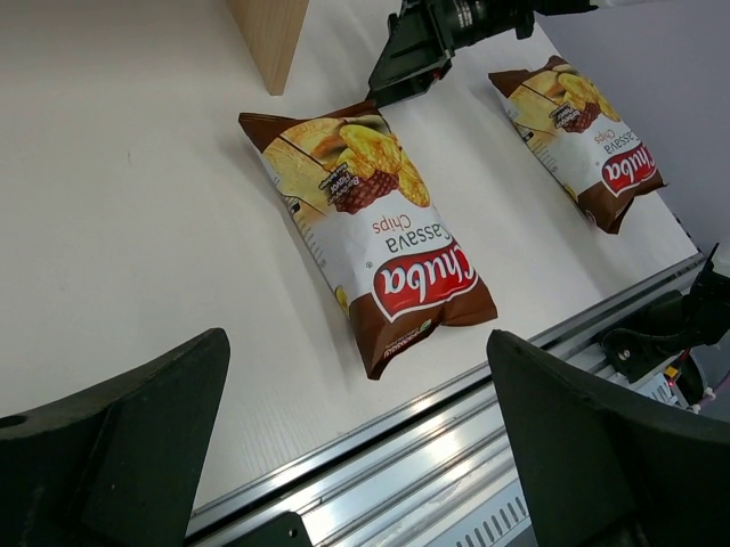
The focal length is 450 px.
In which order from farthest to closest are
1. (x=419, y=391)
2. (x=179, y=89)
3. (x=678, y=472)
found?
1. (x=179, y=89)
2. (x=419, y=391)
3. (x=678, y=472)

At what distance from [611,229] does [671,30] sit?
1.354ft

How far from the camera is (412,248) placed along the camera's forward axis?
40.5 centimetres

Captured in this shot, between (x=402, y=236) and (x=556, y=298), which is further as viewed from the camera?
(x=556, y=298)

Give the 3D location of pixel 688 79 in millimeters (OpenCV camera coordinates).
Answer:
(539, -333, 737)

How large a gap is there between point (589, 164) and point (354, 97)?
13.13 inches

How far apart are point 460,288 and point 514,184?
26.2cm

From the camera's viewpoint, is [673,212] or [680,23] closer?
[680,23]

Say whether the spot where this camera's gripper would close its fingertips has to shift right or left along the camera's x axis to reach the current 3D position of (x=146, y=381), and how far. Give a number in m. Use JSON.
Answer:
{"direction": "left", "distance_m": 0.045}

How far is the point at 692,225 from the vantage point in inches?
31.11

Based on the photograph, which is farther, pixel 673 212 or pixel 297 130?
pixel 673 212

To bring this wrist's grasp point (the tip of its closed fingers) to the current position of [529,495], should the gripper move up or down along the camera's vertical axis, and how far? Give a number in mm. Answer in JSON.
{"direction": "down", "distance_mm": 37}

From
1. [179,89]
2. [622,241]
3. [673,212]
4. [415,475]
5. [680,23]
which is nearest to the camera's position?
[415,475]

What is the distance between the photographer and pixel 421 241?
41.4cm

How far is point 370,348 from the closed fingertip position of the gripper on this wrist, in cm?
23.5

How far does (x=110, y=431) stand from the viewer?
77 millimetres

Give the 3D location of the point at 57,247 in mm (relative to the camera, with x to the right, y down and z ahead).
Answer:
(-256, -25, 364)

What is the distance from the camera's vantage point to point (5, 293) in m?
0.338

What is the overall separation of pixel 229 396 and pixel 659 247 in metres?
0.668

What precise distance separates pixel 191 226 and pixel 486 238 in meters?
0.342

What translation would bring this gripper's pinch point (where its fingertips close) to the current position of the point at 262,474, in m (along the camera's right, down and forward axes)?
(-0.081, 0.139, 0.205)

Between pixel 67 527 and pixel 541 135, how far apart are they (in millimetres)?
689

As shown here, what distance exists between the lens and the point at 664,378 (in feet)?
1.859

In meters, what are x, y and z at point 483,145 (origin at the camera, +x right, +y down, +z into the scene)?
(0.164, -0.187, 0.625)

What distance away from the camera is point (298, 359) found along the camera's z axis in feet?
1.320

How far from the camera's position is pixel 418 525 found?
0.381 meters

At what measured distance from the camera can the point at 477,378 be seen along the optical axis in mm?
464
